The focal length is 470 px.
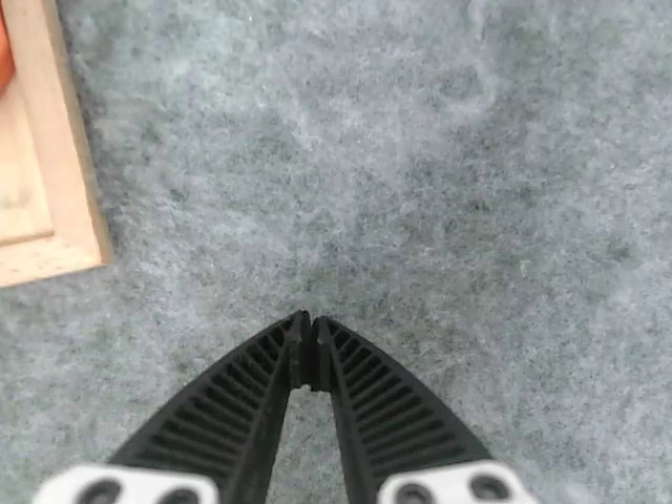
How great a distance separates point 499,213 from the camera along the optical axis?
0.467 feet

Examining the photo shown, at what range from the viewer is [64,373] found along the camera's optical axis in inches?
5.08

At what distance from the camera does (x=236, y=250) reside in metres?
0.134

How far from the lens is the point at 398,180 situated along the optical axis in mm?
139

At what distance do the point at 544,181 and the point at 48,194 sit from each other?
140mm

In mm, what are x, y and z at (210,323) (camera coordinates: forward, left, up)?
(133, 38, -20)

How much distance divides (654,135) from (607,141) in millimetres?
16

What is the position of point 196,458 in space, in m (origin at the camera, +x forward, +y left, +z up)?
(0.082, 0.026, -0.035)

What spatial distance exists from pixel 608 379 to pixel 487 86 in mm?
97

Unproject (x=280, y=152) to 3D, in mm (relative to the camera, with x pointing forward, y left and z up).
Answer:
(135, 19, 28)

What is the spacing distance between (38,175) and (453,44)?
0.400ft

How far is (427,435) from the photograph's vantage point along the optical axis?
3.40 inches

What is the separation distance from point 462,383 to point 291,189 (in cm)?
7.6

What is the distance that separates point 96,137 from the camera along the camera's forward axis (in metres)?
0.130

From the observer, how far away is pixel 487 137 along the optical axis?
5.59 inches

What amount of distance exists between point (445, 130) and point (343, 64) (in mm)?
35

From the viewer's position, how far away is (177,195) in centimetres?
13.2

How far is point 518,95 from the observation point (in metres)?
0.143
